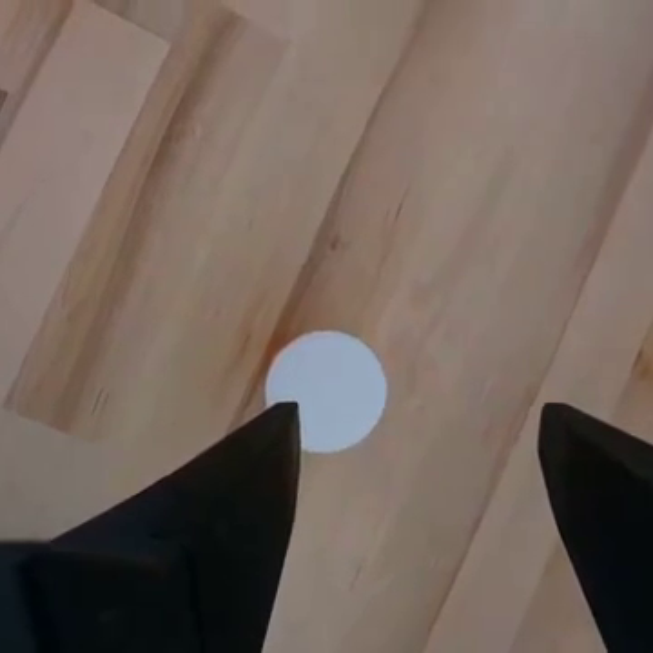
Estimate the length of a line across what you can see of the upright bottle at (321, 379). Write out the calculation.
Actual size ≈ 4.4 cm
Edge pixels: (291, 343), (368, 435)
Size in the image = √((368 - 291)² + (435 - 343)²) = 120 px
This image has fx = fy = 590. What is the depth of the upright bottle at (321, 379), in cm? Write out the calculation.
Distance from the camera = focal length × actual size / size in the image = 590 × 4.4 / 120 = 21.6 cm
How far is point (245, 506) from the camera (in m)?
0.073
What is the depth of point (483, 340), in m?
0.299
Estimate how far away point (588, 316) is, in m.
0.312
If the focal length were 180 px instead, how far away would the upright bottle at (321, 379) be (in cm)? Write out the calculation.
Distance from the camera = focal length × actual size / size in the image = 180 × 4.4 / 120 = 6.6 cm
